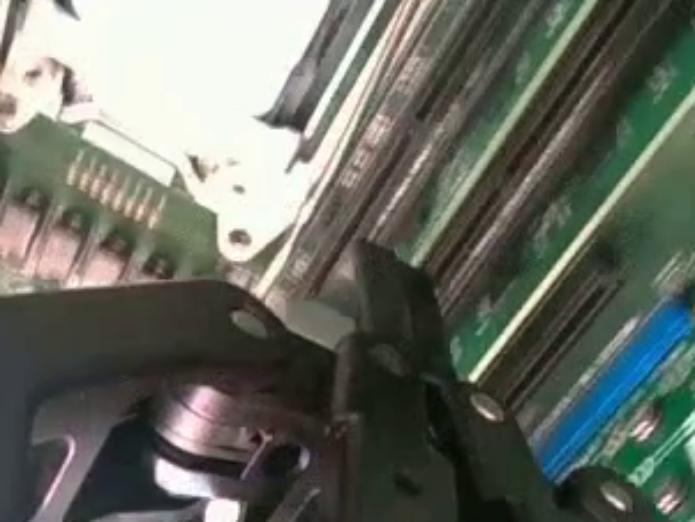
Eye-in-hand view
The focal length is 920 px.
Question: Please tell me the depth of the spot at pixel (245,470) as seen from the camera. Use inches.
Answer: 4.4 in

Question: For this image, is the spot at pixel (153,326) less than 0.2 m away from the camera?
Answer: yes

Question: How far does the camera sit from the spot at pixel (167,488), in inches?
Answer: 4.2 in

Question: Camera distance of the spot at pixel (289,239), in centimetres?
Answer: 19.5 cm

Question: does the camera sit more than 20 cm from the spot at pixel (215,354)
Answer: no

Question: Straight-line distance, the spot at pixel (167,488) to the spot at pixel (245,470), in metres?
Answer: 0.010 m

